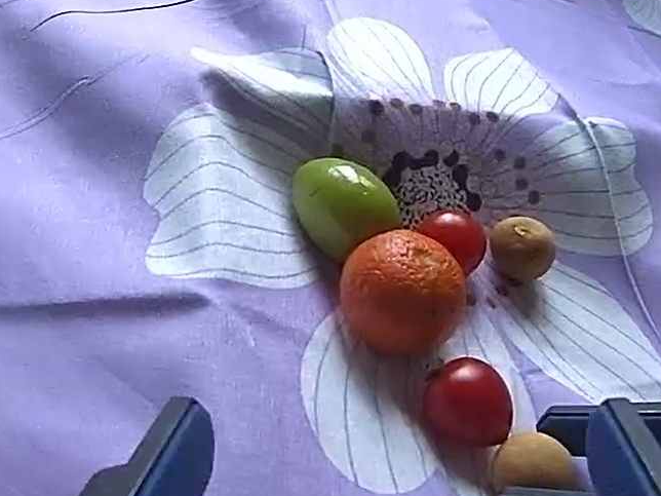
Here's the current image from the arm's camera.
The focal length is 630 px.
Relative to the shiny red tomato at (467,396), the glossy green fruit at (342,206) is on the left in the image.
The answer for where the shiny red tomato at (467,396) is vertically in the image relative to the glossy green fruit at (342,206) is down.
